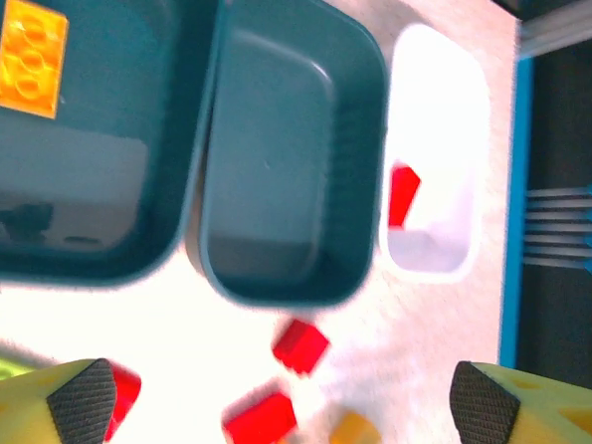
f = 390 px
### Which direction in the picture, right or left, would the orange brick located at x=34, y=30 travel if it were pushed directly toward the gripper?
Right.

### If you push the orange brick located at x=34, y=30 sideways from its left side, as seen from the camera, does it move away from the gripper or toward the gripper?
Toward the gripper.

